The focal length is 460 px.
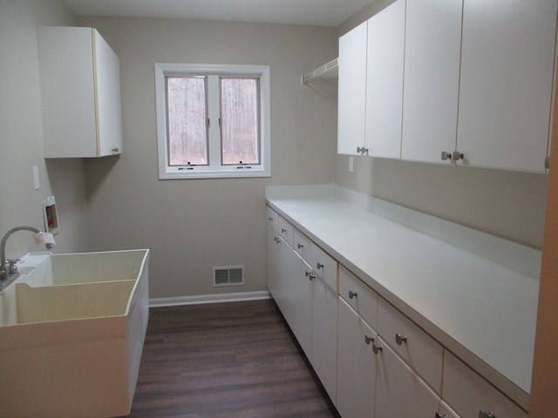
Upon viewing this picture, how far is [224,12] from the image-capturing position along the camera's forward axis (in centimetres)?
355

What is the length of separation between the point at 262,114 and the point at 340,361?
2456 millimetres

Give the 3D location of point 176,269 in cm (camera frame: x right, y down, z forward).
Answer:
(-89, 53, 403)

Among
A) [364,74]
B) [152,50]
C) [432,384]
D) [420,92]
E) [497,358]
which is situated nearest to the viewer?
[497,358]

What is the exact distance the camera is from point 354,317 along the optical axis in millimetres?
1961

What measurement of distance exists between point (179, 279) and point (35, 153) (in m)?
1.82

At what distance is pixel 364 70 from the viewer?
2.55m

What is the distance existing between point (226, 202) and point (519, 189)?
2.60m

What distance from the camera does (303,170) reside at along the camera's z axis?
13.5 feet

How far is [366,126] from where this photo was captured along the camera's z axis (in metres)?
2.55

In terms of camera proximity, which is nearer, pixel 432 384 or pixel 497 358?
pixel 497 358

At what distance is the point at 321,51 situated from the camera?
400 cm

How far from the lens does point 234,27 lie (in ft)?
12.6

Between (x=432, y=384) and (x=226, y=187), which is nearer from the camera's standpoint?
(x=432, y=384)

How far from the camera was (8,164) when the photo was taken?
2.23 m

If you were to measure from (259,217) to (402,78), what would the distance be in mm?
2239

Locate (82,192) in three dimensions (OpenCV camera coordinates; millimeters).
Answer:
(-1568, -129, 3682)

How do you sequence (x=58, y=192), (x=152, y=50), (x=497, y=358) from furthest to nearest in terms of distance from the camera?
1. (x=152, y=50)
2. (x=58, y=192)
3. (x=497, y=358)

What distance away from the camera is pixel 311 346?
2.72 metres

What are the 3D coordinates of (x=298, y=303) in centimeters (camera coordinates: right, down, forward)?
(13, 61, 299)

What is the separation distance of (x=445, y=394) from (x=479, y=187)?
116 centimetres

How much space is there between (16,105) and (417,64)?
1947mm

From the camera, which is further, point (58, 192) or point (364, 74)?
point (58, 192)
